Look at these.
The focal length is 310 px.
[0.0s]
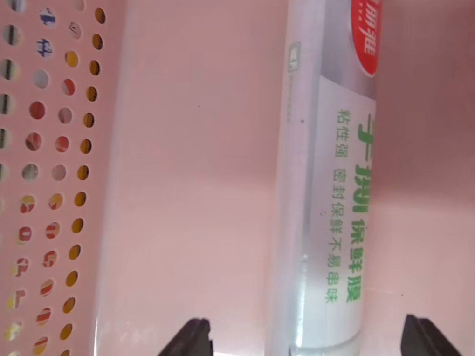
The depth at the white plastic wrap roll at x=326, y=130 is 0.13 m.
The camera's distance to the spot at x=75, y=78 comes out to 0.20 m.
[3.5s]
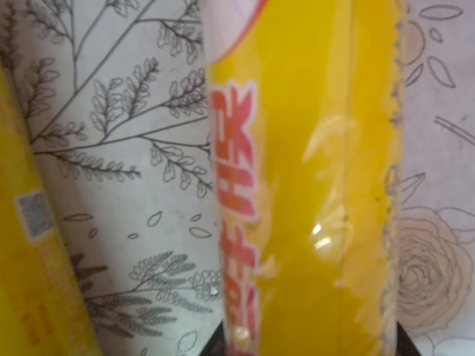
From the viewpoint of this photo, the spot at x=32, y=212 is 0.10 m away.
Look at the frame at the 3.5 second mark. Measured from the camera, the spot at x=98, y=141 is 0.10 m away.
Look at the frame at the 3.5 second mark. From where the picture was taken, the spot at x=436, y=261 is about 0.09 m away.
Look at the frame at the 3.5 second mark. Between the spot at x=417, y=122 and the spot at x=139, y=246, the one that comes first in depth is the spot at x=417, y=122.
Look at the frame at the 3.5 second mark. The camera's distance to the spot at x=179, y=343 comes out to 0.11 m.
